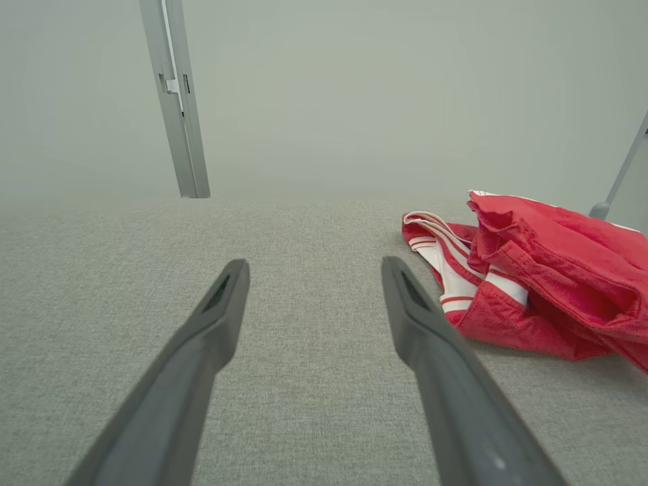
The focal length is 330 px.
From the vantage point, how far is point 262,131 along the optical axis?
71.1 centimetres

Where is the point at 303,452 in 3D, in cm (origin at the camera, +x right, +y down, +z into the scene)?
(-1.1, 11.5, 18.1)

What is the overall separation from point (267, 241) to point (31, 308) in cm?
21.1

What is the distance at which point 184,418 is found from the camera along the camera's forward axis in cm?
5.9

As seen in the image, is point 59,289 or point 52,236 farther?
point 52,236

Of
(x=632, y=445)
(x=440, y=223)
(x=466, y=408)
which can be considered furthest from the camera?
(x=440, y=223)

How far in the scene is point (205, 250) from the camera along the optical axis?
33.1cm

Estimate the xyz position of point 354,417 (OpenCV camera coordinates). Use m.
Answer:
(0.018, 0.103, 0.199)

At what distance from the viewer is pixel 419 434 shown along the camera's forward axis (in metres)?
0.19

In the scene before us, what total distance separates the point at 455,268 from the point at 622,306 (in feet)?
0.36

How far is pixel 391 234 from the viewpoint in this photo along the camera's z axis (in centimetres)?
37.7

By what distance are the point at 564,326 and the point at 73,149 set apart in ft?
3.01

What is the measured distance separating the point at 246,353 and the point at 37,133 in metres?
0.82

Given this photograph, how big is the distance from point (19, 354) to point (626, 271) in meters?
0.43

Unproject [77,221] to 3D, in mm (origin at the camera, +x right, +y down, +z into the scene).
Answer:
(-297, -26, 380)

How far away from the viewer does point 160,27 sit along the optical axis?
23.78 inches

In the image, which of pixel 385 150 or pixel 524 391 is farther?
pixel 385 150

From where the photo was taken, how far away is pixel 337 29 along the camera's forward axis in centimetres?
61.9

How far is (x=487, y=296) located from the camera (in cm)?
22.6

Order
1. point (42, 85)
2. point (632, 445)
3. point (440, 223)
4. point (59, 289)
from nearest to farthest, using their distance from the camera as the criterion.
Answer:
point (632, 445)
point (59, 289)
point (440, 223)
point (42, 85)

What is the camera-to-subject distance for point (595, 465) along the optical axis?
18.4cm

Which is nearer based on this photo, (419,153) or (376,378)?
(376,378)

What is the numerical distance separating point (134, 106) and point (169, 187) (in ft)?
0.61
